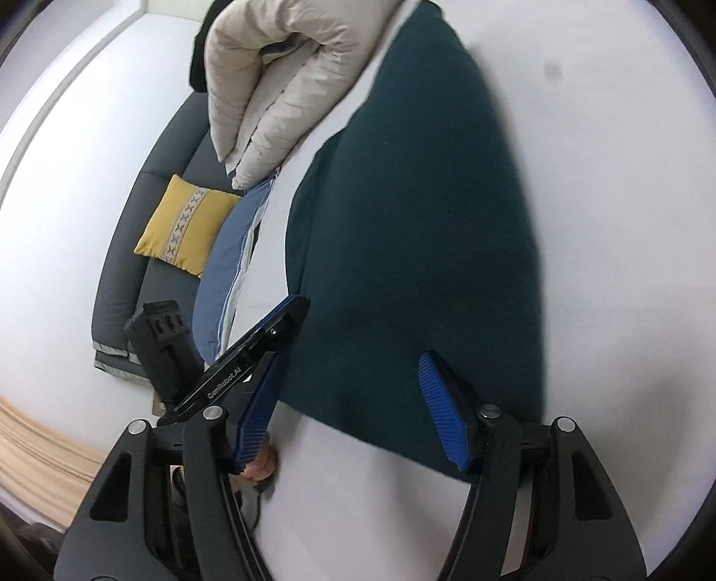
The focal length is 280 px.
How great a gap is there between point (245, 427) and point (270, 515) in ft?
0.77

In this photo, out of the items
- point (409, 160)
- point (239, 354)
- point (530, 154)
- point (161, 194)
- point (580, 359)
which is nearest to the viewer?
point (580, 359)

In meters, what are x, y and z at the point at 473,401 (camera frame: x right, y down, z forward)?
(0.039, 0.034, 0.077)

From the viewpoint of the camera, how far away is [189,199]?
122.0cm

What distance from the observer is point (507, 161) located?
0.10 metres

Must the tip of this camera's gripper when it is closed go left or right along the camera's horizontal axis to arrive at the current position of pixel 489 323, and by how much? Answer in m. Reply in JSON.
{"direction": "right", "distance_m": 0.053}

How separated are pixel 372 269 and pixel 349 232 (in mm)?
40

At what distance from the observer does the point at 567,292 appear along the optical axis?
7.3 centimetres

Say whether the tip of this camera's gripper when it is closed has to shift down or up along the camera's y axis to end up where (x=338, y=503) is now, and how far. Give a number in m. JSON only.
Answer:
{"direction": "down", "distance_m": 0.092}

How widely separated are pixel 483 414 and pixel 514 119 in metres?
0.14

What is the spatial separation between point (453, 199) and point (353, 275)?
0.08 m

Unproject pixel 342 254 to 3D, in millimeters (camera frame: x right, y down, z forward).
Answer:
(-6, -27, 184)

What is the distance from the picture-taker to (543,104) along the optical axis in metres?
0.09

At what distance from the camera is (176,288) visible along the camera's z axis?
4.049 feet

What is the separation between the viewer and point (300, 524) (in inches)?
6.18

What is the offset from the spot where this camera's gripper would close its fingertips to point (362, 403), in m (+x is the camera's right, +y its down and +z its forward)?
(0.005, 0.025, 0.017)

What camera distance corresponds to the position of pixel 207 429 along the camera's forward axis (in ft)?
0.20

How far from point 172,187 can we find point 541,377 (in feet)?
5.59

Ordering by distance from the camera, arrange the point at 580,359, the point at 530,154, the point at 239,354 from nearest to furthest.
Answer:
the point at 580,359 < the point at 530,154 < the point at 239,354

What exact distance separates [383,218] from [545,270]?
9.6 cm

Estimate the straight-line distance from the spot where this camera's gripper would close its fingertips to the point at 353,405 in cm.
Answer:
3.6

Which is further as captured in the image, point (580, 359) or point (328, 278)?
point (328, 278)

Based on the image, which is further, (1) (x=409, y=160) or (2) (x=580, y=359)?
(1) (x=409, y=160)

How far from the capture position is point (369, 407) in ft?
0.46

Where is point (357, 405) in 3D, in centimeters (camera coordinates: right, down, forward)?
(0.4, 6.3, 14.9)

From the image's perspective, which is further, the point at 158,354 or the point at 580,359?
the point at 158,354

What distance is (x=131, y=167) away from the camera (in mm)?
1227
